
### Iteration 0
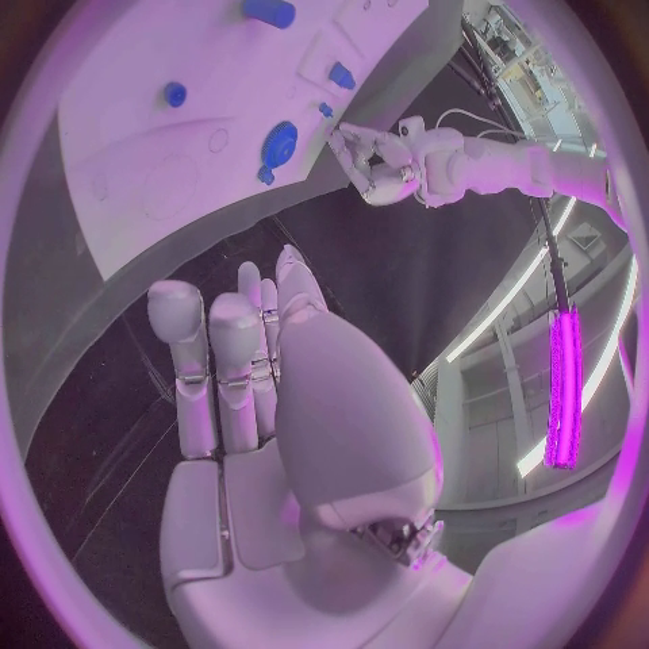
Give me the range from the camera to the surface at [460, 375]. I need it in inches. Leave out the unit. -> 90.4

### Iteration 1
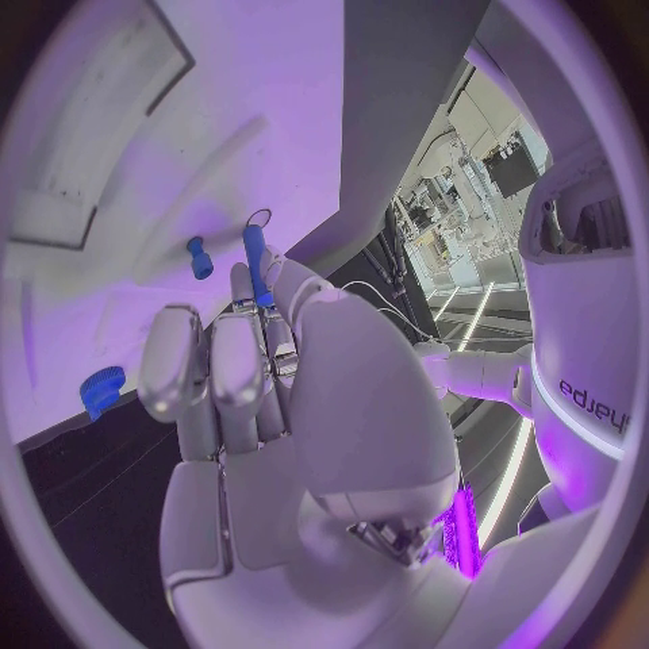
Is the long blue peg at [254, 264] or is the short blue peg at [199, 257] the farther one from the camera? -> long blue peg
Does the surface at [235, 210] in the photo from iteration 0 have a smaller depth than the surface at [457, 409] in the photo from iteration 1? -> yes
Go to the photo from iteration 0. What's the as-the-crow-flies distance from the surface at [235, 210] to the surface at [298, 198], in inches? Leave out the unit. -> 8.2
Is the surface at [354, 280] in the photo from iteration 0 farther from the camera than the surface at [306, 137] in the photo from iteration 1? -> yes
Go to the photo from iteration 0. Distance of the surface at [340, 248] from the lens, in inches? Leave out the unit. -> 34.4
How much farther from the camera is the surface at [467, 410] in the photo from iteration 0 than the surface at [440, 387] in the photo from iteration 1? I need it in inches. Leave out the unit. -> 71.0
